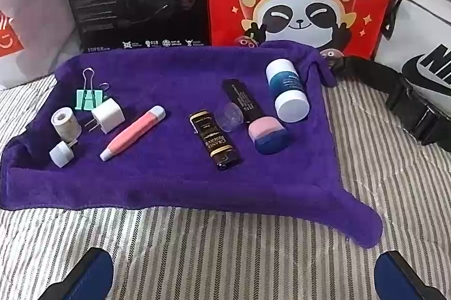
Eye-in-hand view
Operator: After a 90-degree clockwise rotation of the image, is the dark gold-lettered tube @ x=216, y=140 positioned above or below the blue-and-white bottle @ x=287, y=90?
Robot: Above.
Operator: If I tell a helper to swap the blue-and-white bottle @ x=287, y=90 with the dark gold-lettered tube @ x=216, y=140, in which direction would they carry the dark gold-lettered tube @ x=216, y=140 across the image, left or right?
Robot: Right.
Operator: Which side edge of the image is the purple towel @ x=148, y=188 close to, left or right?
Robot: Left.
